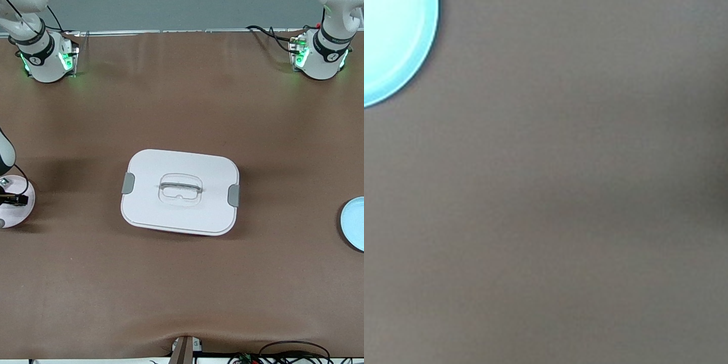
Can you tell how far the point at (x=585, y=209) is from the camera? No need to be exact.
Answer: 65 cm
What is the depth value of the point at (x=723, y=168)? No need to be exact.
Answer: 66 cm
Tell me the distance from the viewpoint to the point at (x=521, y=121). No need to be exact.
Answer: 62 cm
